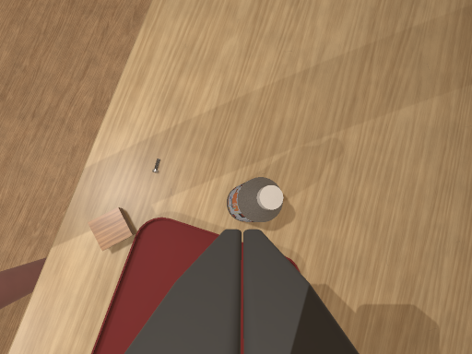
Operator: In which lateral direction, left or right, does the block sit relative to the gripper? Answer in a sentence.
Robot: To center on the block, the arm must translate left.
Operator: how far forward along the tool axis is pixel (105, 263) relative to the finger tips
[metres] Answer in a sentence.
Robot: The approach-axis offset between the TCP and pixel (105, 263) is 0.284 metres.
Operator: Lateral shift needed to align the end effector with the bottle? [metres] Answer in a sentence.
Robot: Centering the tool tip on the bottle calls for a sideways translation of 0.017 metres to the right.
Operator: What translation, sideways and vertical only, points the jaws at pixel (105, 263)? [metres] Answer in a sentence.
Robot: In the wrist camera view, aligning the jaws with pixel (105, 263) takes a move of 0.203 metres to the left and 0.226 metres down.
